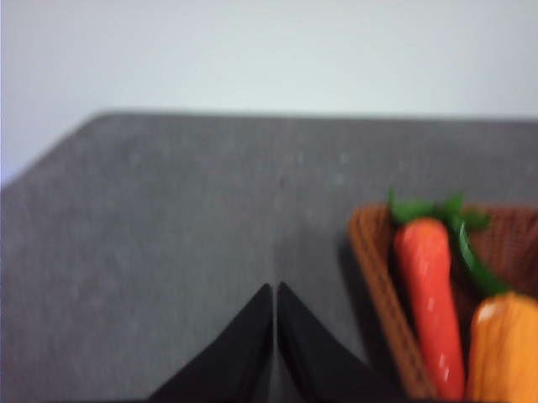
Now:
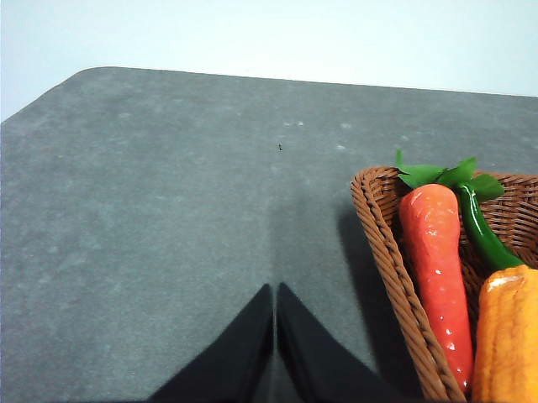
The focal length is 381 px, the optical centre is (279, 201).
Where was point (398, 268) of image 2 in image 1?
[391, 301]
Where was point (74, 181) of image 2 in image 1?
[90, 226]
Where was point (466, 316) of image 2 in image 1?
[457, 346]
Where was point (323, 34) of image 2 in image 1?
[319, 71]
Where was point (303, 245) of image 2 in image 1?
[306, 279]
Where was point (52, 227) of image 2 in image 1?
[72, 271]
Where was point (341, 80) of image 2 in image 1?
[339, 112]
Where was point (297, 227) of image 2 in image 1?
[300, 262]
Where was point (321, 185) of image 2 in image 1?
[322, 218]
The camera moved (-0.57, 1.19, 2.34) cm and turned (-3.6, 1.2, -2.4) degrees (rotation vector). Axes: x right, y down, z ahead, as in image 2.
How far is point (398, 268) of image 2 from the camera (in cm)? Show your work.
Match in image 1: (391, 301)
Lens distortion: small
With the camera's turn undone = (391, 301) rotated by (3.6, -1.2, 2.4) degrees = (377, 280)
Shift in x = 377 - 398 = -21 px
Pixels from centre = 377 - 279 = 98 px
Depth = (focal length · move right - pixels from centre · move ahead) / shift = (381 · (-0.57) - 98 · 2.34) / (-21) = (-217.17 - 229.32) / (-21) = -446.49 / (-21) = 21.3 cm
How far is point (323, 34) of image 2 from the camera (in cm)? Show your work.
Match in image 1: (319, 71)
Lens distortion: small
With the camera's turn undone = (319, 71) rotated by (3.6, -1.2, 2.4) degrees = (318, 46)
Shift in y = 46 - 34 = 12 px
Pixels from centre = 46 - 201 = -155 px
Depth = (focal length · move down - pixels from centre · move ahead) / shift = (381 · 1.19 - (-155) · 2.34) / 12 = (453.39 - (-362.7)) / 12 = 816.09 / 12 = 68.0 cm
